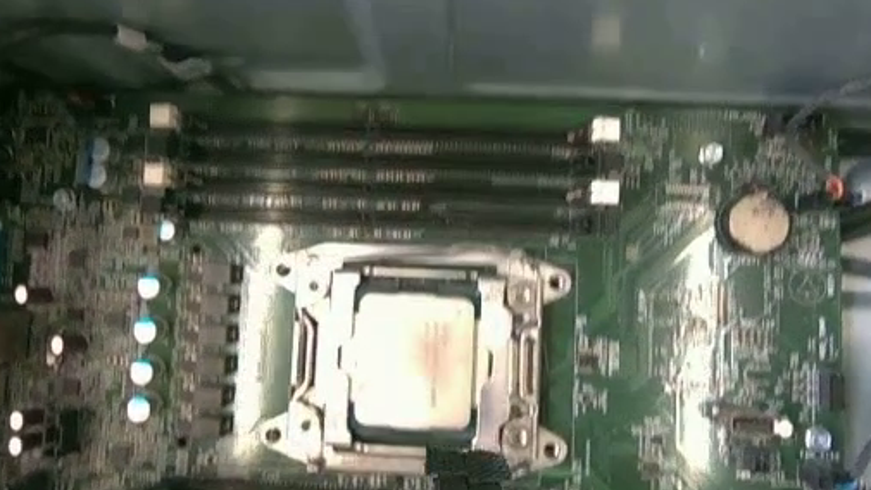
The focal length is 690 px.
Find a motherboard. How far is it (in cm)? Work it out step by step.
Location: (285, 295)
Opposite edges: (23, 356), (840, 356)
Span in pixels = 840 - 23 = 817 px
Actual span: about 28.4 cm
Distance = focal length * actual span / span in pixels = 690 * 28.4 / 817 = 24.0 cm
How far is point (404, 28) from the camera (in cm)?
18.9
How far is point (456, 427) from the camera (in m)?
0.226
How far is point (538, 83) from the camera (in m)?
0.231
